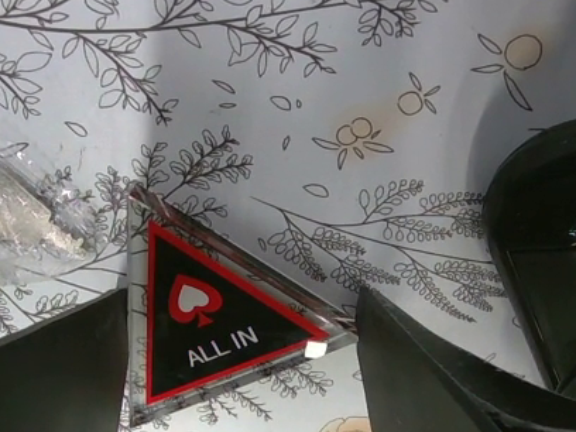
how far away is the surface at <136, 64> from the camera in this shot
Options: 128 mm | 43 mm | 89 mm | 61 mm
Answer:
128 mm
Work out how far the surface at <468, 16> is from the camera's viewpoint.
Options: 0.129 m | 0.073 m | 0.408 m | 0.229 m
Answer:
0.129 m
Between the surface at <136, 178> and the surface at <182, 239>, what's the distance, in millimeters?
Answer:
19 mm
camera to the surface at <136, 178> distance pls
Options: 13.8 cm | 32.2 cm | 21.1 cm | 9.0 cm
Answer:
13.8 cm
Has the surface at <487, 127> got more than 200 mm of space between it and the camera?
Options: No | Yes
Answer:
No
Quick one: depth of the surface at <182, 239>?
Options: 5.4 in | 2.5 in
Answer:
5.4 in
